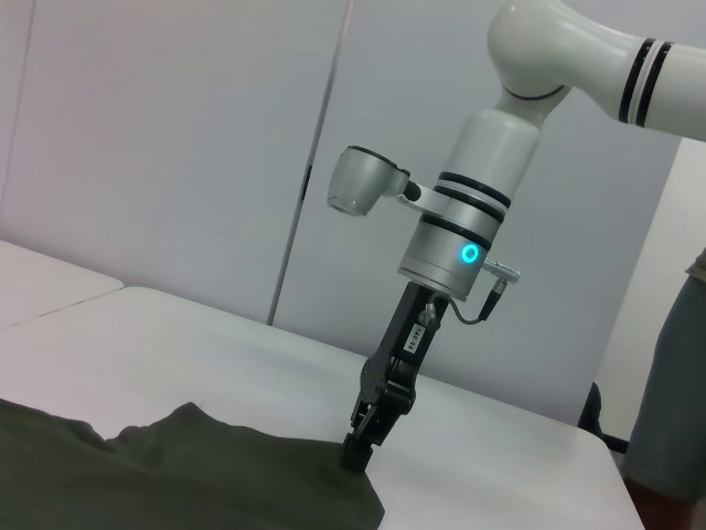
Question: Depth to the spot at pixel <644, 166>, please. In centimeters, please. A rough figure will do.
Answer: Approx. 72 cm

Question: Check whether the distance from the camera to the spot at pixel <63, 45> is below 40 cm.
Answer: Nope

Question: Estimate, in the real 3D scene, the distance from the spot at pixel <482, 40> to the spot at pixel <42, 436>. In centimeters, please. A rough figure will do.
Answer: Approx. 57 cm

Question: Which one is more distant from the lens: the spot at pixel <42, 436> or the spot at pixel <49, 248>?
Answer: The spot at pixel <49, 248>

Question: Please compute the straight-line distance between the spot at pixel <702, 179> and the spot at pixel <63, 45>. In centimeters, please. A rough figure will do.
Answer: Approx. 184 cm

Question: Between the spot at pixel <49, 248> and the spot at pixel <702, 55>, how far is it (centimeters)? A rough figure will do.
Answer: Approx. 76 cm

